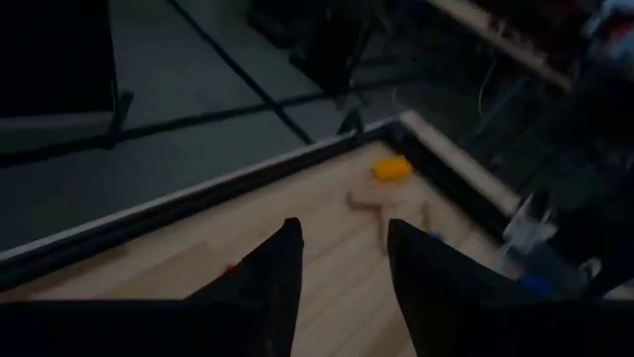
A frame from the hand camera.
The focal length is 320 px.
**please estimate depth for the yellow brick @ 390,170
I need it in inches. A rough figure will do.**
22 inches

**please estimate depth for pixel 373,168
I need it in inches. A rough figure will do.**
23 inches

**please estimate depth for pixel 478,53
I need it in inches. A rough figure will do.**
119 inches

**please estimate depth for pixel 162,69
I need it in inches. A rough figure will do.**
78 inches

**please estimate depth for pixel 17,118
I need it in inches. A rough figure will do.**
54 inches

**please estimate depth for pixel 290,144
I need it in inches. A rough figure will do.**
74 inches

